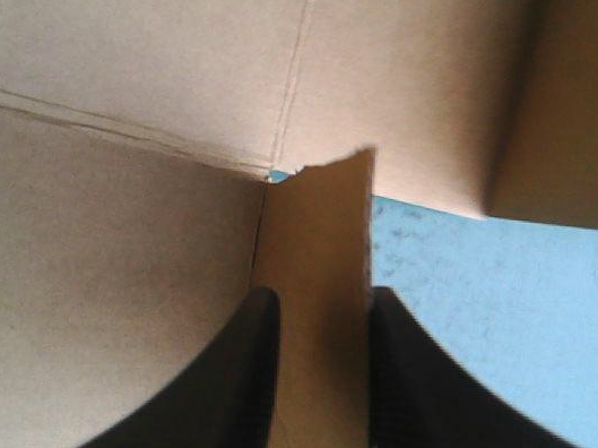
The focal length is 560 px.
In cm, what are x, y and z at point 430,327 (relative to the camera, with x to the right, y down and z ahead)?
(5.7, 4.5, 24.8)

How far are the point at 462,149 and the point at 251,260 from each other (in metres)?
0.11

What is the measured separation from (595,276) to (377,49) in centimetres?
19.9

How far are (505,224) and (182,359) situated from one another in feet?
0.54

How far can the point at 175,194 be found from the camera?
176 millimetres

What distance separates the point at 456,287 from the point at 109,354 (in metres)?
0.15

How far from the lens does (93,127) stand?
159mm

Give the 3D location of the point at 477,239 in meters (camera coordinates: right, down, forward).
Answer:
(0.082, 0.007, 0.257)

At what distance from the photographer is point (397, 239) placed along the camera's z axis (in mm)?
230

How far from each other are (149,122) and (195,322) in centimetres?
6.6

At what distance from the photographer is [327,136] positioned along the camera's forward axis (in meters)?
0.20

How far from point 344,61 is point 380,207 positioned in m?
0.06

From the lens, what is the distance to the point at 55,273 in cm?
16.1

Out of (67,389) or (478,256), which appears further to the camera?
(478,256)

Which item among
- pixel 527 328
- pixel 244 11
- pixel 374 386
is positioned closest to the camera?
pixel 374 386

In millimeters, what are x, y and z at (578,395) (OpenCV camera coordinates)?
(158, 96, 323)

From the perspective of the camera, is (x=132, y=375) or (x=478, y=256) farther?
(x=478, y=256)

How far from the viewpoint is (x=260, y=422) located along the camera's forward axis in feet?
0.32

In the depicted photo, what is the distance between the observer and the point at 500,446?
0.07 m

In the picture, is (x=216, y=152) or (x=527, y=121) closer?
(x=216, y=152)

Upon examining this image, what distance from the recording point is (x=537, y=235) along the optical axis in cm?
28.2

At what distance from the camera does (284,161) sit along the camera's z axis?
0.640ft

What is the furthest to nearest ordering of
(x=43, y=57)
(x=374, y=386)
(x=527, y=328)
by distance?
(x=527, y=328), (x=43, y=57), (x=374, y=386)
